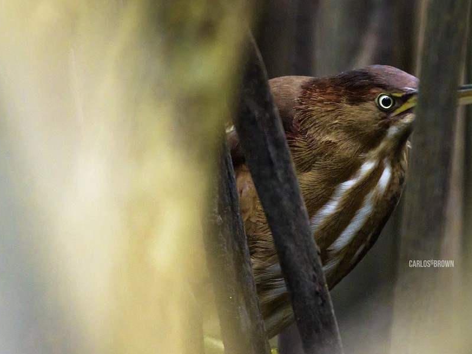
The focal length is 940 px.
Looking from the camera, how much further away is the least bittern at pixel (336, 169) than the point at (100, 165)? Tell me briefly. 130 millimetres.
I'd like the distance from the camera to the point at (227, 236). Tell me briefly. 283 millimetres.
The point at (310, 42) is how far from the camera? Tell me briefly. Roughly 381 millimetres.
Quick check: how far is the point at (382, 65) from the least bittern at pixel (336, 169)? Tell me briefly. 53 millimetres or so.
Range to the point at (382, 65)? Tell me briefly. It's roughly 366 millimetres from the lens.
What's the straight distance from the point at (310, 42) over to the point at (227, 236)? Tell me briefly. Estimated: 125 millimetres.
